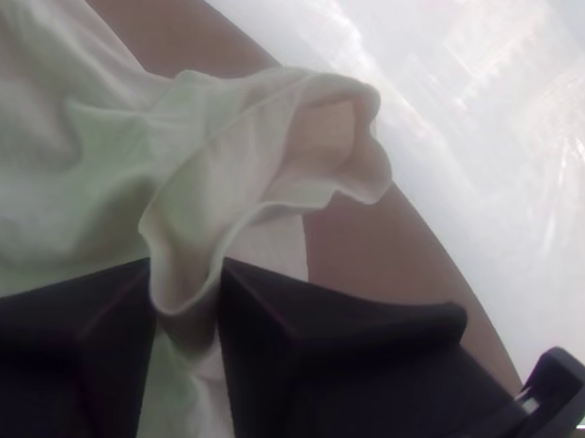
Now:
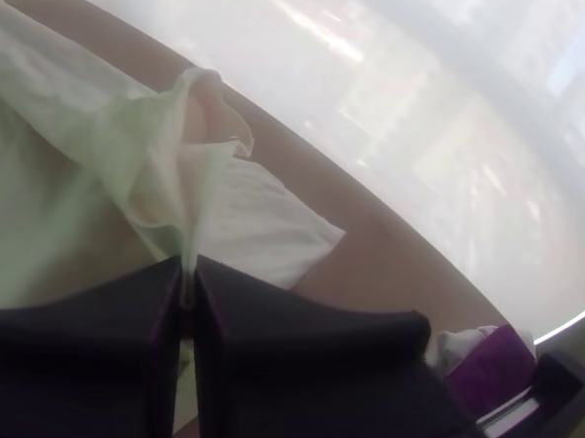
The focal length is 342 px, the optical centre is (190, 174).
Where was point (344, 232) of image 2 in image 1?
hidden
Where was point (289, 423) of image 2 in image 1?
on the gripper
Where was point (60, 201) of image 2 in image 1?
out of view
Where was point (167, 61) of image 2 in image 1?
[212, 42]
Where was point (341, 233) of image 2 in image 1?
hidden
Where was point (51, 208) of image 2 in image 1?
out of view
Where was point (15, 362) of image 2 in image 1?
on the gripper
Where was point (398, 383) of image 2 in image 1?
on the gripper
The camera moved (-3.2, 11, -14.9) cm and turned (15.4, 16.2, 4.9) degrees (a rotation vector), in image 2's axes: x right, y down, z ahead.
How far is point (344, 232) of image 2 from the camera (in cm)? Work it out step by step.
In image 1: hidden, so can't triangulate
Depth ≈ 30.2 cm
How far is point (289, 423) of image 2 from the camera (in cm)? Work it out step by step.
In image 1: it moves with the camera, so can't triangulate
Depth ≈ 3.0 cm
